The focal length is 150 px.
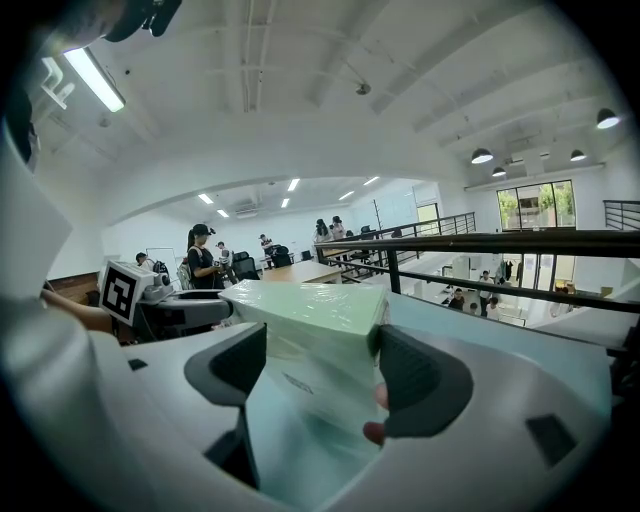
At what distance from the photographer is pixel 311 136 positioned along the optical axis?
2.252 metres

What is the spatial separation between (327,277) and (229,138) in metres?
2.496

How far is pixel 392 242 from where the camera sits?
0.945 meters

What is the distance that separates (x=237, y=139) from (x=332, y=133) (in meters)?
1.694

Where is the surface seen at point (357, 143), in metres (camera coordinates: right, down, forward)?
(0.764, -2.212, 2.624)

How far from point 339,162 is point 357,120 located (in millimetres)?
1296

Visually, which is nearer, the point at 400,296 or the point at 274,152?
the point at 400,296

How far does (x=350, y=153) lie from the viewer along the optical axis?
2576 millimetres

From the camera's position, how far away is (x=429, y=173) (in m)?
3.502

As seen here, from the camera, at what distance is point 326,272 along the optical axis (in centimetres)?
157.0

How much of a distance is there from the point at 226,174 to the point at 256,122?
1.042 metres

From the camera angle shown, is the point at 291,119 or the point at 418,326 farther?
the point at 291,119

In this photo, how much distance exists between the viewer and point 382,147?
9.421ft

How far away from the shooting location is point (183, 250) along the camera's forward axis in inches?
161.98

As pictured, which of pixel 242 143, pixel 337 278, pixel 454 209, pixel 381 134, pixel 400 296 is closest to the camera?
pixel 400 296

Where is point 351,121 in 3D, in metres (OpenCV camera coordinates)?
(0.663, -2.747, 2.537)

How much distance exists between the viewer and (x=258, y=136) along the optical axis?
1927mm
